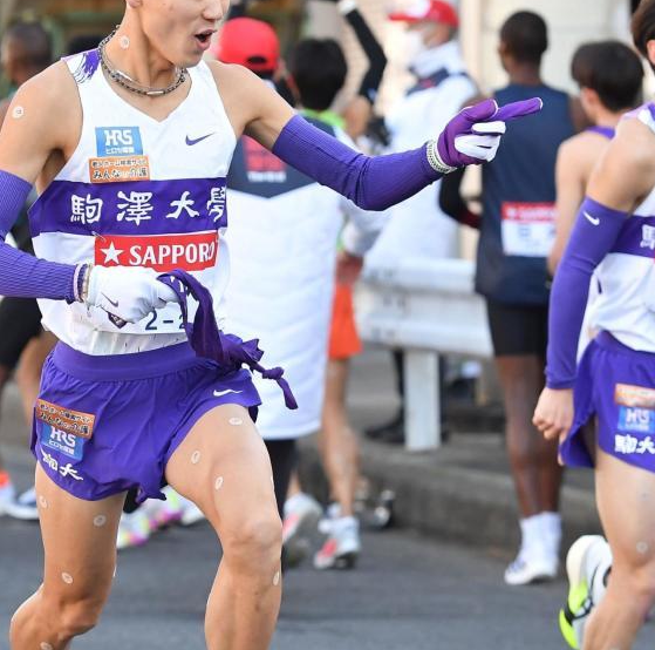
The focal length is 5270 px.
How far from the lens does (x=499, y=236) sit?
19.7 metres

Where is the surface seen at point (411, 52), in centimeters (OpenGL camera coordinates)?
(39, 126, -2449)

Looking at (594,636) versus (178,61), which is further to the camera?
(594,636)

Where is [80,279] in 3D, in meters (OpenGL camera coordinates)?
(-0.46, 0.08, -9.86)

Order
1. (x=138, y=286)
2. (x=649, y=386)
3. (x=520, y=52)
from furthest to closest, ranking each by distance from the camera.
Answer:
(x=520, y=52) > (x=649, y=386) > (x=138, y=286)

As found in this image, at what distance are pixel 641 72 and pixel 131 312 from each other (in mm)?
6877

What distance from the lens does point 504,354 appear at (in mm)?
19804

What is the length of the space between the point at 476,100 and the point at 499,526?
8.79ft

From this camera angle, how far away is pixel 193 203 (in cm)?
1074

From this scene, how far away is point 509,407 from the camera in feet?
64.9

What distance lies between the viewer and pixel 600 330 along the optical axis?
1302 centimetres

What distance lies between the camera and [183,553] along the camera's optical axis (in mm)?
21096

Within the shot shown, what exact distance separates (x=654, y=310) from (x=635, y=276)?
0.36ft

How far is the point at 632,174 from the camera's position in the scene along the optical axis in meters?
12.6

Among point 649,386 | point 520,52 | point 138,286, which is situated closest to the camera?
point 138,286

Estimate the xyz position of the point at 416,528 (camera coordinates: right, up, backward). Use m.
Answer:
(0.38, -0.87, -22.43)

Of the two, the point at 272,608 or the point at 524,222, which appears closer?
the point at 272,608

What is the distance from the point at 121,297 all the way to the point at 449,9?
14333mm

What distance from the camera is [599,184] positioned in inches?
499

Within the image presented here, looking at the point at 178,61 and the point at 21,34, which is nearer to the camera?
the point at 178,61

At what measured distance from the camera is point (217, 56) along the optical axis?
65.8 feet

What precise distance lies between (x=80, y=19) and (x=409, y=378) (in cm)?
1254

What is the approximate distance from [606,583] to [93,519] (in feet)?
9.39
